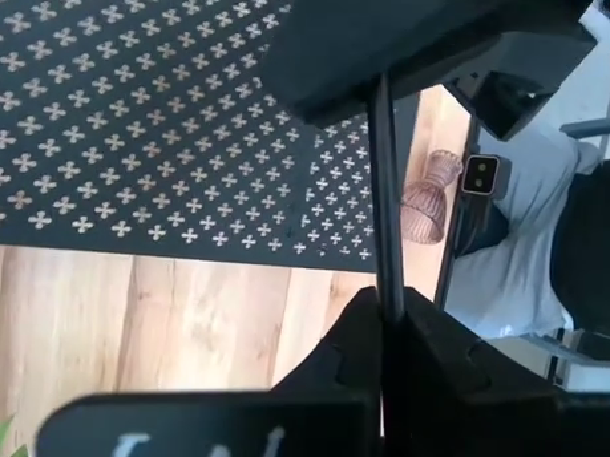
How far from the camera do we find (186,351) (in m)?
0.38

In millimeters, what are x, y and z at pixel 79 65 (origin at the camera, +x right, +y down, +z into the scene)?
(-98, -71, 199)

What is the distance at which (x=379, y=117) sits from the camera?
0.08m

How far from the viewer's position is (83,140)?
20.4cm

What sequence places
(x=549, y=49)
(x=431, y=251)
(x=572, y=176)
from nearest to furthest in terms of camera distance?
(x=549, y=49) < (x=431, y=251) < (x=572, y=176)

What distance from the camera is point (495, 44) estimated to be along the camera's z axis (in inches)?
3.99

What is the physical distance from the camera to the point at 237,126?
9.23 inches

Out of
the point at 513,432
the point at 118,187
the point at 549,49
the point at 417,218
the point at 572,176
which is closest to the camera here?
the point at 513,432

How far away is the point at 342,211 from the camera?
0.27 meters

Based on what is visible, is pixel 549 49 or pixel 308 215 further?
pixel 308 215

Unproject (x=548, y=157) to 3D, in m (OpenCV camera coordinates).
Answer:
(0.517, -0.152, 0.862)

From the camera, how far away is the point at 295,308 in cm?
42.1

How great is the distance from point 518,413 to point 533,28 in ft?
0.32

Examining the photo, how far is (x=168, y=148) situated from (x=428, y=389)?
18.6 cm

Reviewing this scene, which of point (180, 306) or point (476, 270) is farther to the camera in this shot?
point (476, 270)

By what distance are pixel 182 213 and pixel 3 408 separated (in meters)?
0.22

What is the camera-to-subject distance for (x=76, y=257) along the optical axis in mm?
328

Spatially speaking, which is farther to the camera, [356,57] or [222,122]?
[222,122]

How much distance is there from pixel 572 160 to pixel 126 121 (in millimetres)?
931

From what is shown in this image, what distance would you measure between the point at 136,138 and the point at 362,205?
0.438 feet

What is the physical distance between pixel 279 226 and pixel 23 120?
12.7 cm

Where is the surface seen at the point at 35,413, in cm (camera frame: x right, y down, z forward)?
(-19.6, 13.6, 33.2)

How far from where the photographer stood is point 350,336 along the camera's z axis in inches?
2.99
